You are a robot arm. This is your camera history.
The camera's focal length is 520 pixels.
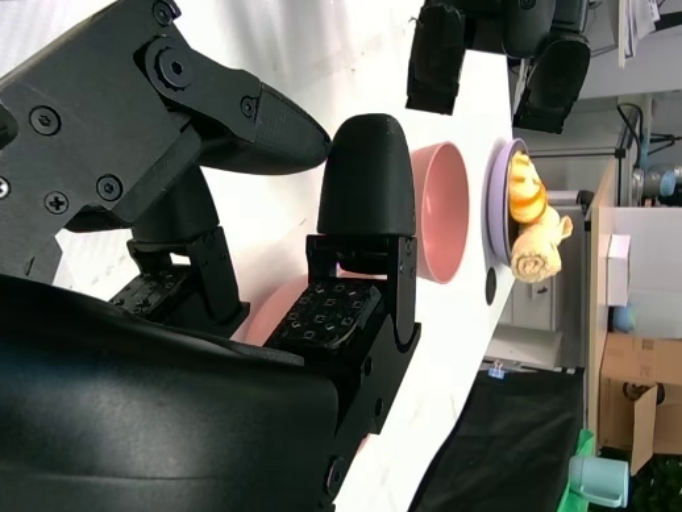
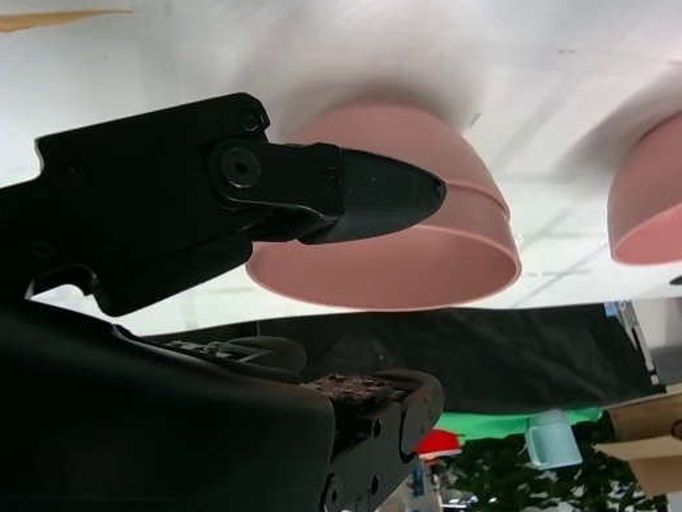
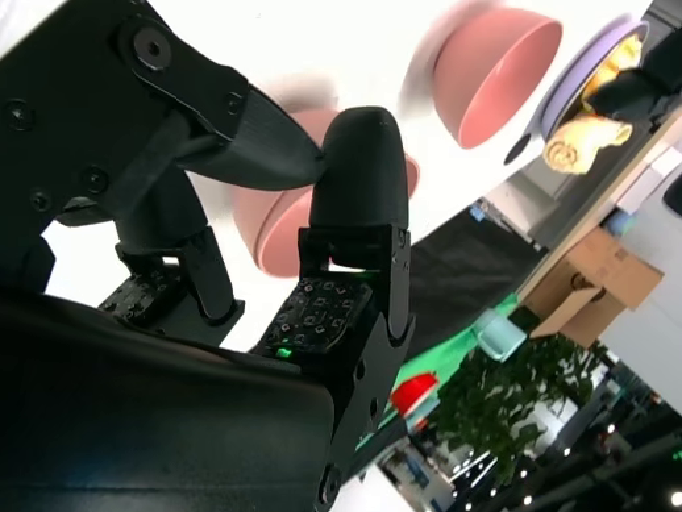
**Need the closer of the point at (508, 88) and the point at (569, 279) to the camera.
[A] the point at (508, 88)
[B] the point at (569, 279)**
A

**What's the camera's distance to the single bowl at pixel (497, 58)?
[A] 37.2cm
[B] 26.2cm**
A

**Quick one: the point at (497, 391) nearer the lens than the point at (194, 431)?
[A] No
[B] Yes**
A

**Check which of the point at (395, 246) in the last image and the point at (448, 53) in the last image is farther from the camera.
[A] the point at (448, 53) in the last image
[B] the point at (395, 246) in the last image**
A

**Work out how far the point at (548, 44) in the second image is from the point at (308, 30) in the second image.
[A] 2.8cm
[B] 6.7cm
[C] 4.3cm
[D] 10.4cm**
D

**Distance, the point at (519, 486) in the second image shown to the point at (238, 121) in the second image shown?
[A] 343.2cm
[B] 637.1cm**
A

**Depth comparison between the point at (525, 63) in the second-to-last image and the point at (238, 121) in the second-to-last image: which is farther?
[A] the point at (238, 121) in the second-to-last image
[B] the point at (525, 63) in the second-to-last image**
B

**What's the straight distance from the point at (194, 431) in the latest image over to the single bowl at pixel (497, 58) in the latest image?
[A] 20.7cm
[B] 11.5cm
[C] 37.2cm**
C

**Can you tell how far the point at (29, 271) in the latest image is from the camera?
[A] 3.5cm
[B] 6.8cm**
B

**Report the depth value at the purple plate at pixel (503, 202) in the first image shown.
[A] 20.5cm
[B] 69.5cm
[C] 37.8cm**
B

